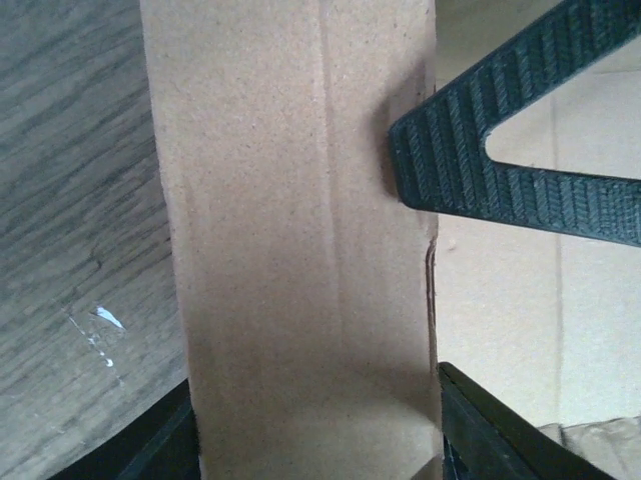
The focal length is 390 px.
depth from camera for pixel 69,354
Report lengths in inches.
5.7 inches or so.
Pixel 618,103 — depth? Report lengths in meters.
That's 0.170 meters.
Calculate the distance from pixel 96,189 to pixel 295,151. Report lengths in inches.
The distance is about 4.4 inches.
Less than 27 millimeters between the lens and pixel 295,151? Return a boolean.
False
